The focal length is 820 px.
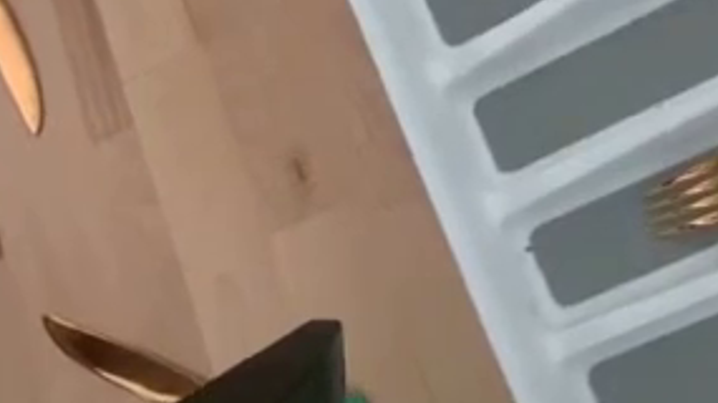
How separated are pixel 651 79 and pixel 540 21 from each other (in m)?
0.050

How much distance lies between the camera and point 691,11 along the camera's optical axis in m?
0.307

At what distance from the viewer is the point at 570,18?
0.316m

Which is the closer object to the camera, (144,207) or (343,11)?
(343,11)

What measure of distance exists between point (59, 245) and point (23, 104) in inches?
2.95

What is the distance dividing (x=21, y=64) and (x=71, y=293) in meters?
0.120

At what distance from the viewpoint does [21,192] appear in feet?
1.417

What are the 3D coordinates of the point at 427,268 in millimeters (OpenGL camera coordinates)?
(30, -28, -344)

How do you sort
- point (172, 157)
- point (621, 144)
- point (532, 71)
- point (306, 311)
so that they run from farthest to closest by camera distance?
point (172, 157), point (306, 311), point (532, 71), point (621, 144)

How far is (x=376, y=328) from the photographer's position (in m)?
0.352

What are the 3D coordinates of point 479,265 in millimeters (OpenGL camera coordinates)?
(44, -23, -293)

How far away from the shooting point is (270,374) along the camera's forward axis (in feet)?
0.285

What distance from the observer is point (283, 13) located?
38.2cm

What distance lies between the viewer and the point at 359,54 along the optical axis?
366mm

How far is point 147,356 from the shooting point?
39.5 cm

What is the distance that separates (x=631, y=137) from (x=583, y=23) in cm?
5.4

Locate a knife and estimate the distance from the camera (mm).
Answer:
(129, 358), 399 mm

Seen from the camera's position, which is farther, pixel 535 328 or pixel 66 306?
pixel 66 306
